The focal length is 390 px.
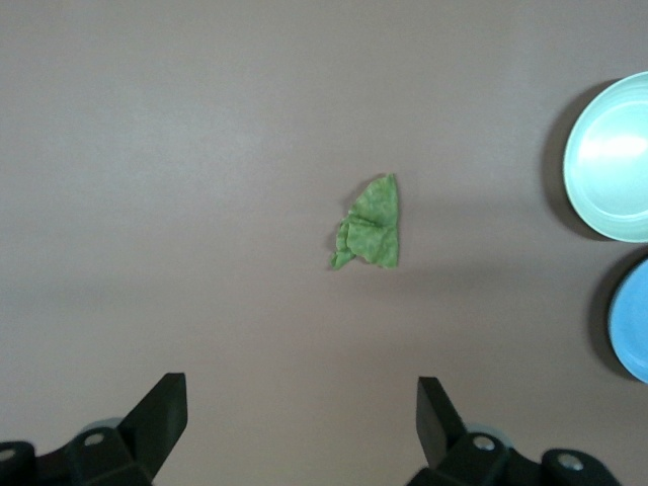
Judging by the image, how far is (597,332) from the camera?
1.716ft

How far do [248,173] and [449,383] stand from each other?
1.263 ft

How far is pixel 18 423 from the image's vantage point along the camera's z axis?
54.0 cm

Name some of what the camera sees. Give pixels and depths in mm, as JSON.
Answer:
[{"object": "lettuce", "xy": [371, 226], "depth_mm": 476}, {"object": "mint green plate", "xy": [611, 157], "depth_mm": 472}]

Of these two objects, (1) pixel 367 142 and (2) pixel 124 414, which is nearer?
(1) pixel 367 142

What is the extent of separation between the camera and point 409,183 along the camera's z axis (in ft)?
1.60

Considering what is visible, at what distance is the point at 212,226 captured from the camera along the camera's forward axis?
1.620 ft

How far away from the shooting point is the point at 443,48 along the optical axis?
0.46 meters

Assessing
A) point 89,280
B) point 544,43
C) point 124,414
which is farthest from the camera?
point 124,414

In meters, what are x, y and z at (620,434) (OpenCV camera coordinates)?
(0.413, 0.264, 0.550)

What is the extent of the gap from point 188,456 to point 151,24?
0.56 m

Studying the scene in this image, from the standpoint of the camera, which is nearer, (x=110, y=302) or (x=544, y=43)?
(x=544, y=43)

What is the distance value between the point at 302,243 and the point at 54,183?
1.039ft

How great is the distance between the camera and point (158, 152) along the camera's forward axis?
18.78 inches

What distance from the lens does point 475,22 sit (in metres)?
0.45

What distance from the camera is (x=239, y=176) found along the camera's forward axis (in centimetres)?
48.3

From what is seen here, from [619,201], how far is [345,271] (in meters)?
0.35

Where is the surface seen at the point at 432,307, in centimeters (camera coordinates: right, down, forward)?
(13.9, 7.9, 51.5)
